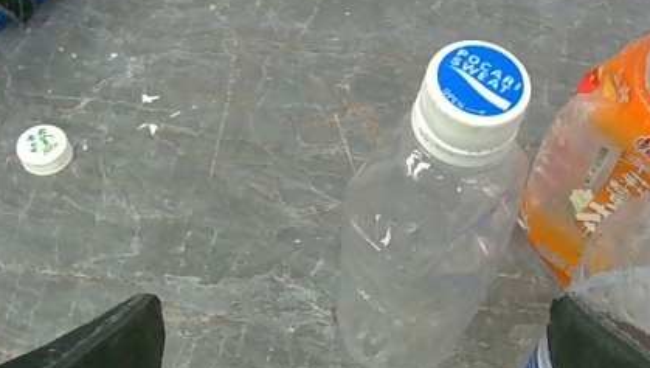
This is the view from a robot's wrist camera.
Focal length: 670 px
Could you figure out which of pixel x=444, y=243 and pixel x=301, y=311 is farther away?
pixel x=301, y=311

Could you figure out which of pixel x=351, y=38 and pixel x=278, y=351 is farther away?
pixel x=351, y=38

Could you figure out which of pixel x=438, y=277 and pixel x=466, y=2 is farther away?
pixel x=466, y=2

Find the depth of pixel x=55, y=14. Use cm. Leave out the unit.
48.5

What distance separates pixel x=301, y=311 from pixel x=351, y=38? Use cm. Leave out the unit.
20.9

